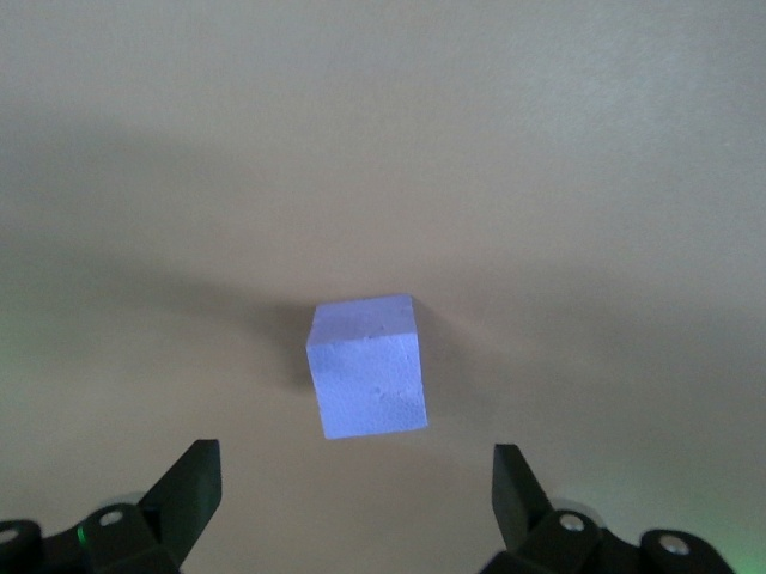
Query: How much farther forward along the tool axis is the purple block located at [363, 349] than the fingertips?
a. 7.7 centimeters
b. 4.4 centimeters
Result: a. 7.7 centimeters
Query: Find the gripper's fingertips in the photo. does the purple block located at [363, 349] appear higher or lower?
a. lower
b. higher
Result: b. higher
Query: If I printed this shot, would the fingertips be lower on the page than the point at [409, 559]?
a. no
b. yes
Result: a. no
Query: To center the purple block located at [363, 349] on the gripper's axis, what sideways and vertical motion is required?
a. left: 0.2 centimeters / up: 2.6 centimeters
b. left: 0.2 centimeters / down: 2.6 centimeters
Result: a. left: 0.2 centimeters / up: 2.6 centimeters
